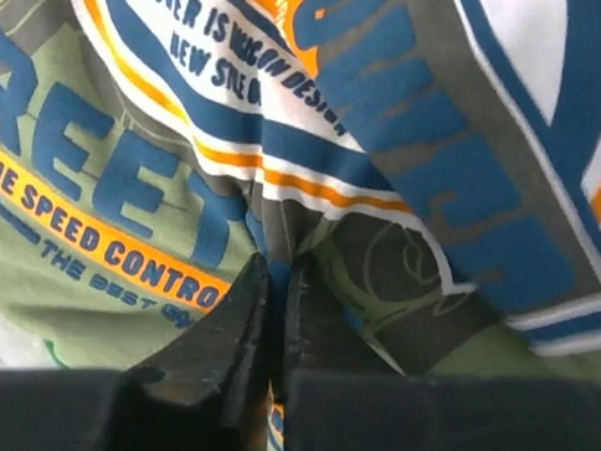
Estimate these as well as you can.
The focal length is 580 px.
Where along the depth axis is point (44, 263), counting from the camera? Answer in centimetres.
Somewhere near 16.7 cm.
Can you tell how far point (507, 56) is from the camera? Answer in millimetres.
105 mm or so.
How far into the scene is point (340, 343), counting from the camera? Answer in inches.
Roughly 3.5 in.
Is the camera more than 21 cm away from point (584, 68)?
No
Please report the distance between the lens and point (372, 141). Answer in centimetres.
Close to 11.7 cm.
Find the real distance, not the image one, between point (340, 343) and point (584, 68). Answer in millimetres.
About 66 mm.
